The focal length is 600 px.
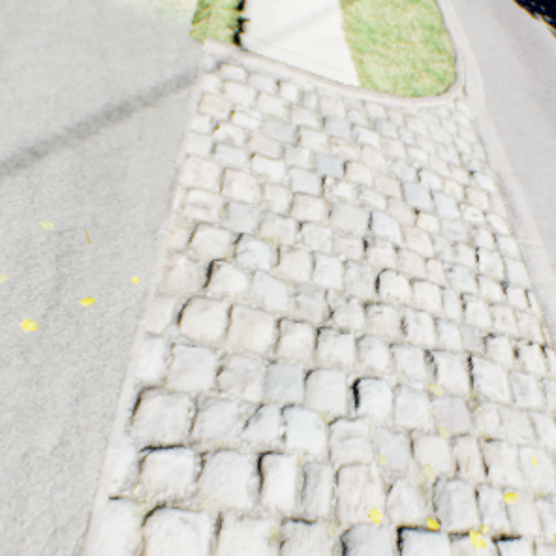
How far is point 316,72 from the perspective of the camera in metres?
6.62

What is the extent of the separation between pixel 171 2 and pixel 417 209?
11.2ft

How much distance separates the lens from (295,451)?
331 cm

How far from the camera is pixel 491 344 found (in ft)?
14.8

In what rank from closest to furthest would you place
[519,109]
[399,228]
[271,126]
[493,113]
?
[399,228], [271,126], [493,113], [519,109]

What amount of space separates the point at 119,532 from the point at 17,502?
1.45ft

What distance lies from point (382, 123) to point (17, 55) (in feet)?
11.1

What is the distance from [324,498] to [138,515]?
3.07 feet

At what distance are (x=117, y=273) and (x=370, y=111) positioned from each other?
149 inches

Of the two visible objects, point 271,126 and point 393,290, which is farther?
point 271,126

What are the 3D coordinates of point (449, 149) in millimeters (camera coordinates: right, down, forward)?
(1969, -1449, 6679)

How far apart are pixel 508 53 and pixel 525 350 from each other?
7614 millimetres

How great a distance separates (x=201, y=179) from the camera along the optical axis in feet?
15.7

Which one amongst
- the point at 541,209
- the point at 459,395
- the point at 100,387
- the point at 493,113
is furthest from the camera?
the point at 493,113

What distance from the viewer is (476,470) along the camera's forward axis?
3.56 m

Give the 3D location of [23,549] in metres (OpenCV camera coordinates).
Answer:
(-1.04, 1.14, 2.64)

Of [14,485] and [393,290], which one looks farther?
[393,290]

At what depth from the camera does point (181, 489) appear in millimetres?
2997

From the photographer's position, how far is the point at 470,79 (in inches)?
339

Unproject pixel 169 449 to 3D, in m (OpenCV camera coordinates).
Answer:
(-0.53, 0.88, 3.13)

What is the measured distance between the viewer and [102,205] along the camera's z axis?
423cm

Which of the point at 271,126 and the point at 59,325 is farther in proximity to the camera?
the point at 271,126

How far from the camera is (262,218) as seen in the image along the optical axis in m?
4.67
